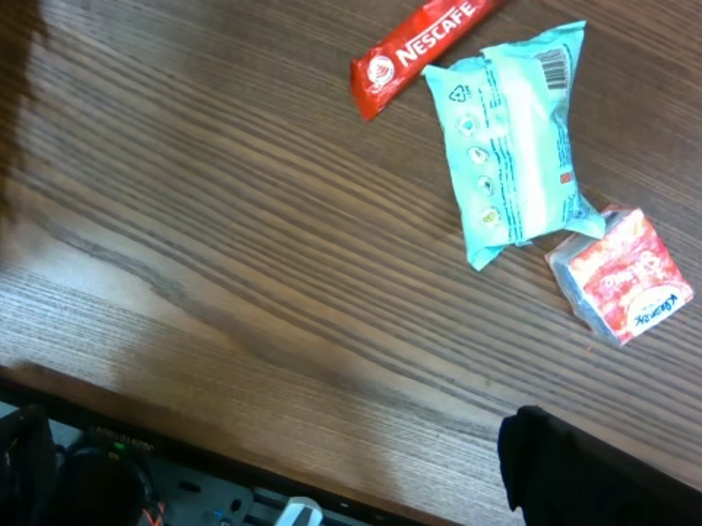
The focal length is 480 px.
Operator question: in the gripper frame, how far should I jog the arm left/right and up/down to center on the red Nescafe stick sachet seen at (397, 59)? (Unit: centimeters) 6.4 cm to the right; 5.8 cm up
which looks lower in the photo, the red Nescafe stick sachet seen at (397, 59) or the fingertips the fingertips
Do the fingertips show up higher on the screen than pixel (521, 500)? yes
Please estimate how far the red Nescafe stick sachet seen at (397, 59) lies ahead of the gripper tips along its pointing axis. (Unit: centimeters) 21.9 cm
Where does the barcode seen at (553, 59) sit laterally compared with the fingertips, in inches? 5.5 in to the right
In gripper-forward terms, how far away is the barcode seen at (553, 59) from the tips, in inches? 7.7 in
